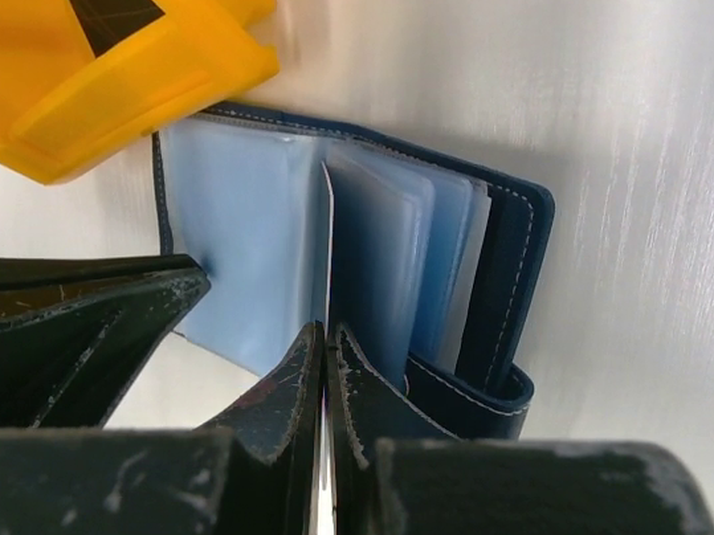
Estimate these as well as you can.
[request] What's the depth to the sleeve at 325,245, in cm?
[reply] 16.4
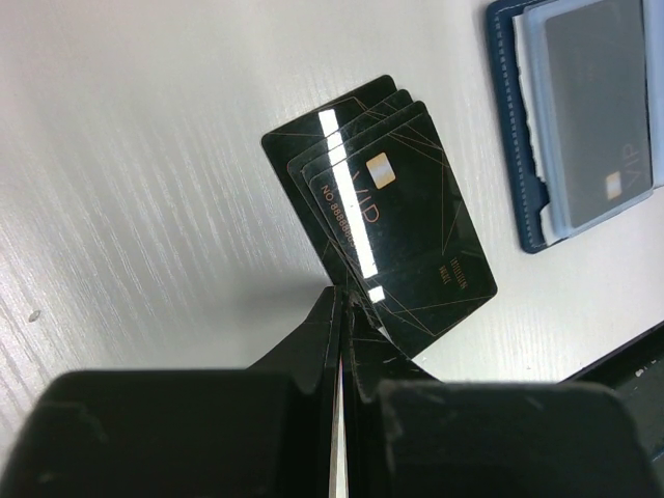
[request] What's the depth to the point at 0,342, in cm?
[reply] 11.5
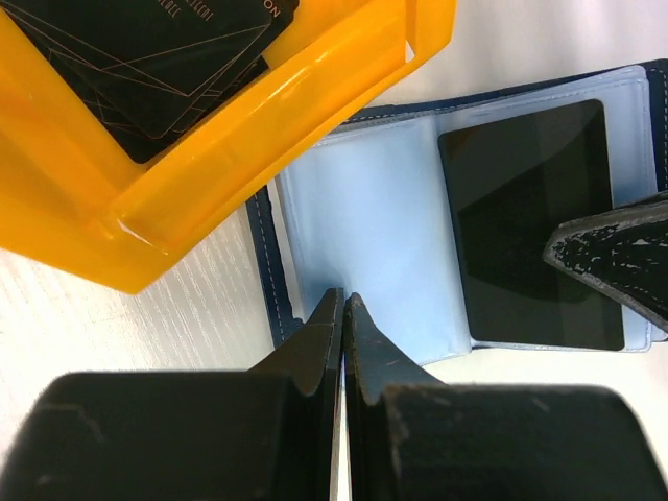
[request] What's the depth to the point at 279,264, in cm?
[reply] 14.5
